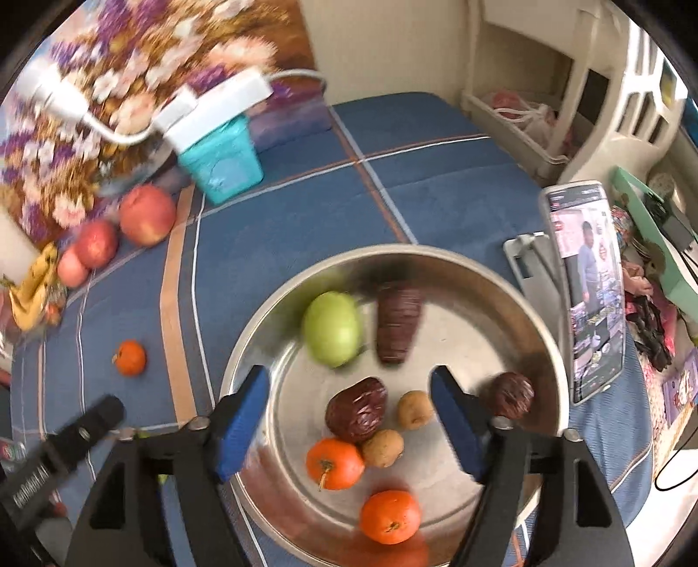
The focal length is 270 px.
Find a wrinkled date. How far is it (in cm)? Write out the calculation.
Position in the image: (398, 300)
Edge pixels: (397, 363), (400, 282)
Apparent size = sqrt((400 - 397)**2 + (363 - 282)**2) = 81 px
Real size ~ 5.6 cm
Depth = focal length * real size / apparent size = 270 * 5.6 / 81 = 18.7 cm
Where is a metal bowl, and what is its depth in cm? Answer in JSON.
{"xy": [478, 327], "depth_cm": 18.5}
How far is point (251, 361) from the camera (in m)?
0.176
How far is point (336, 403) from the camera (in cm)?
15.7
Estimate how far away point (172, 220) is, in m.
0.273
